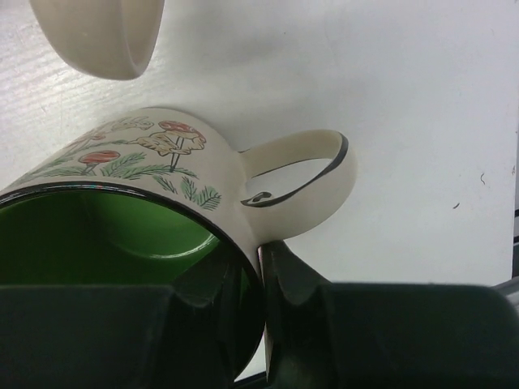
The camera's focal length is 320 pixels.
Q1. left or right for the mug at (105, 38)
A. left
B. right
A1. A

